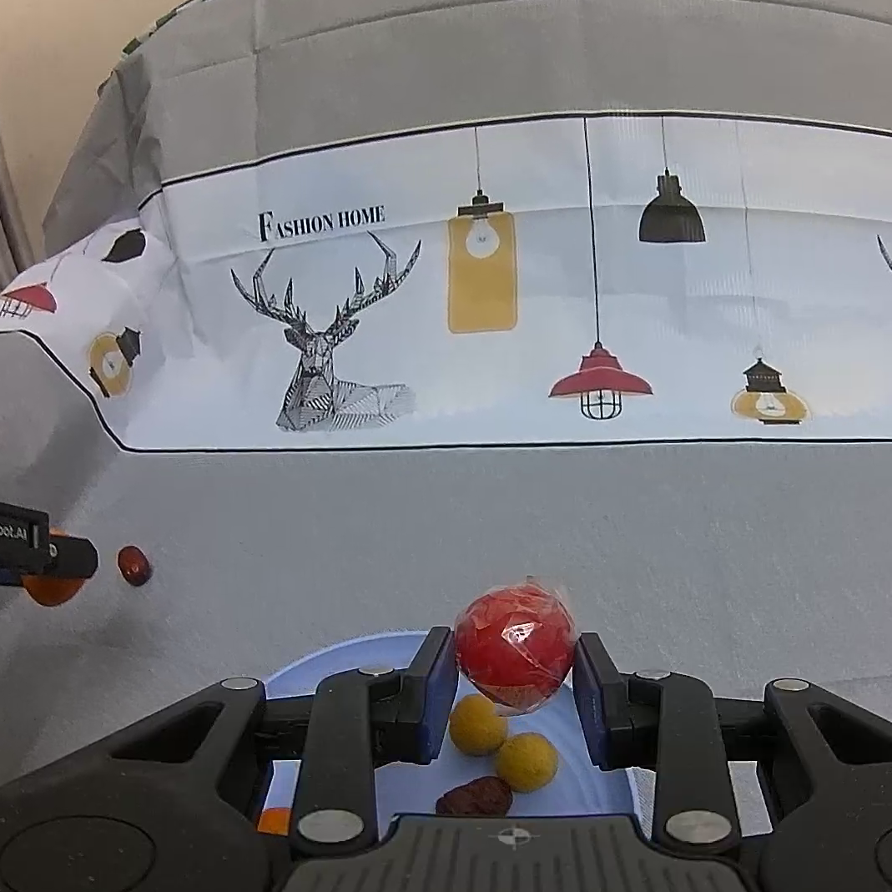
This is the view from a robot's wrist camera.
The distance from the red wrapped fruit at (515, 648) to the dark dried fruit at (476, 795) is 13.9 centimetres.
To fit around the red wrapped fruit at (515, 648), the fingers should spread 2.7 centimetres.
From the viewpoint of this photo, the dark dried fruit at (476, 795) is 23.6 centimetres away.
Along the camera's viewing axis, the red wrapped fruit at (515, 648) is 13.1 centimetres out.
